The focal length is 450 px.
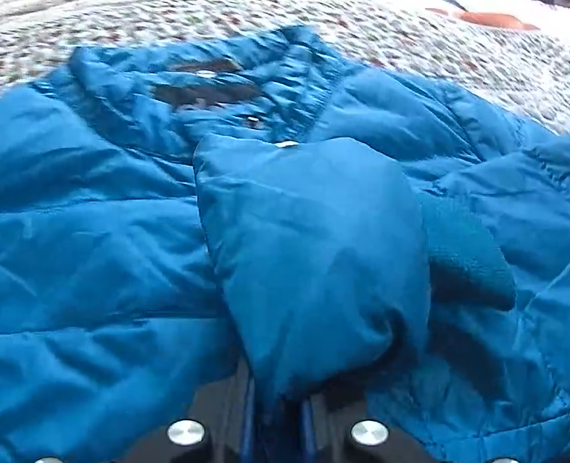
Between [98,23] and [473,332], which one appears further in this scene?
[98,23]

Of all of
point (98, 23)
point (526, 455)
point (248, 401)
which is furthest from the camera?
point (98, 23)

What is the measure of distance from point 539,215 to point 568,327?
0.196ft

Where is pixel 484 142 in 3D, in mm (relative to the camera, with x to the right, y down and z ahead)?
(126, -57, 259)

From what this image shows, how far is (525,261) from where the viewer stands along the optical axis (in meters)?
0.179

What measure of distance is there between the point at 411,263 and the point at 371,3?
387 mm

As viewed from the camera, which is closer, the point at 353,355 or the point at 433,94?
the point at 353,355

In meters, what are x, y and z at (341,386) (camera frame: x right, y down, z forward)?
(0.013, 0.034, 0.094)

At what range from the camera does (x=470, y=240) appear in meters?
0.155

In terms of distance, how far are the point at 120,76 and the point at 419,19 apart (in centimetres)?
30.3

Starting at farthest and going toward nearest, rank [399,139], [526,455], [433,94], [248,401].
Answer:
1. [433,94]
2. [399,139]
3. [526,455]
4. [248,401]

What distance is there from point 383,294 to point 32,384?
0.135 metres

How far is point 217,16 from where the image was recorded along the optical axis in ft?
1.125

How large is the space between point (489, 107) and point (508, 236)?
136 millimetres

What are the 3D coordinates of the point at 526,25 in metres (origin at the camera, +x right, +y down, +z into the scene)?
(0.353, -0.303, 0.533)

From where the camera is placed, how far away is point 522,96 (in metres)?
0.344

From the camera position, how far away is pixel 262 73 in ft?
0.926

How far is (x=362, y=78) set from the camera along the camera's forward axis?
0.905 ft

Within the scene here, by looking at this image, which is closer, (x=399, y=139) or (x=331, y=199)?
(x=331, y=199)

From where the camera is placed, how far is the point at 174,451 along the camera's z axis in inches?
2.76

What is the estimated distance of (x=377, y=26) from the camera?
373 millimetres

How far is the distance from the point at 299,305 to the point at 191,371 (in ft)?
0.234

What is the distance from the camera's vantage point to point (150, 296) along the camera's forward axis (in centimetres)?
17.3
